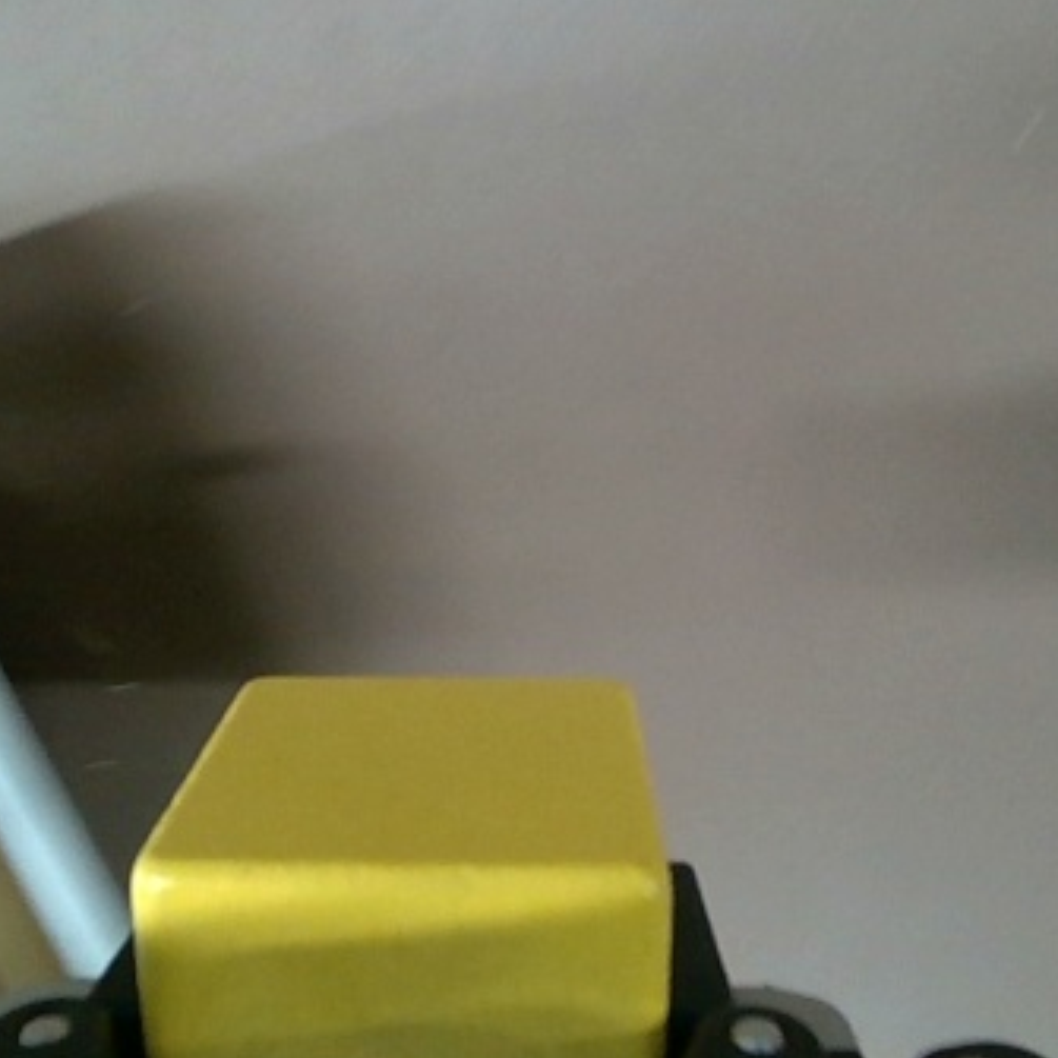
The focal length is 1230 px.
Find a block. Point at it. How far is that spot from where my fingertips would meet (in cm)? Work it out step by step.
Where the fingertips would meet: pixel (442, 930), depth ≈ 16.4 cm
Block: pixel (399, 892), depth ≈ 11.3 cm
Forward = object depth - fingertip depth = 11.3 - 16.4 = -5.1 cm
Right of the fingertips ≈ -0.1 cm
Down from the fingertips ≈ -2.2 cm
Straight-line distance = √(forward² + right² + down²) = √((-5.1)² + (-0.1)² + (-2.2)²) = 5.6 cm
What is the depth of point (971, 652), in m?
0.356
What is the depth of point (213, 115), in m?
0.364
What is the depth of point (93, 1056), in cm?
11.4
